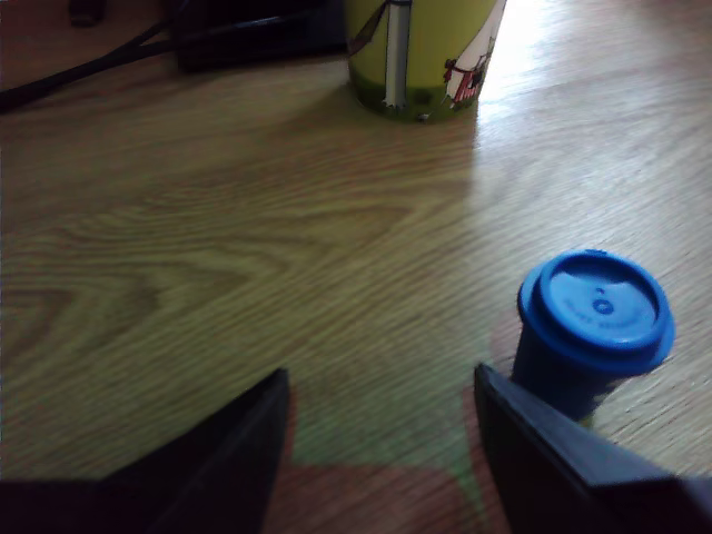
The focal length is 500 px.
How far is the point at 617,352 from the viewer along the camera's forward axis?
0.361 ft

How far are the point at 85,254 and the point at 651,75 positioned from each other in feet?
1.038

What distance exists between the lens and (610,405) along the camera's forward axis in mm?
146

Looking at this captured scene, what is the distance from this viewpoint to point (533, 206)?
0.210 meters

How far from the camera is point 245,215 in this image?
207 millimetres

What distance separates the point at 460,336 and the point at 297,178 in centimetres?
10.5

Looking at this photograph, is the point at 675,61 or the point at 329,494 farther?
the point at 675,61

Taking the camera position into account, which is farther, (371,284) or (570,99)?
(570,99)

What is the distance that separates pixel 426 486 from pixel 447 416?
0.069 feet

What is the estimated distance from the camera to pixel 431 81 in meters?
0.238

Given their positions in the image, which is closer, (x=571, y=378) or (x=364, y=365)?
(x=571, y=378)

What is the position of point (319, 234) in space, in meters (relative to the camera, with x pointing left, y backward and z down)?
(0.014, -0.198, -0.013)

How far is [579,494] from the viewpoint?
0.079 m

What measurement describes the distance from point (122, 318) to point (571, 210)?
0.175 metres

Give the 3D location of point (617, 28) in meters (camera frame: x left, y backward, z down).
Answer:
(-0.183, -0.354, -0.167)

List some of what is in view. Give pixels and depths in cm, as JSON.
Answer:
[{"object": "capsule", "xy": [594, 324], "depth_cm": 11.4}, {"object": "mug", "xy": [423, 50], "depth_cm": 22.7}]

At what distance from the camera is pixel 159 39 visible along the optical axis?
320 millimetres

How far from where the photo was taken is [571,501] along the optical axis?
8.1cm
